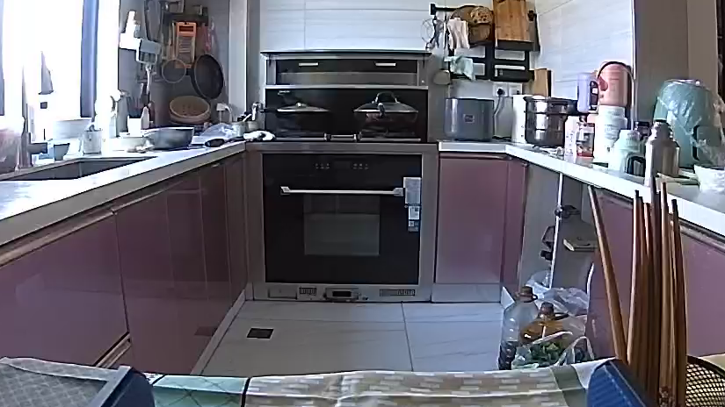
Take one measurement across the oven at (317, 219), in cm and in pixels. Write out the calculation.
Physical size ≈ 88.7 cm
Opposite edges: (250, 219), (434, 221)
Size in pixels = √((434 - 250)² + (221 - 219)²) = 184 px
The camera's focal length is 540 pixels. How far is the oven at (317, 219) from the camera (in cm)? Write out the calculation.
Distance from the camera = focal length · physical size / size in pixels = 540 · 88.7 / 184 = 260.3 cm
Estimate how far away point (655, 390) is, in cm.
28.7
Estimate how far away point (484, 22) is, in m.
2.91
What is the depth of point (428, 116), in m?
2.83
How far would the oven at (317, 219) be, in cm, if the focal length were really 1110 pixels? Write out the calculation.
Distance from the camera = focal length · physical size / size in pixels = 1110 · 88.7 / 184 = 535.1 cm
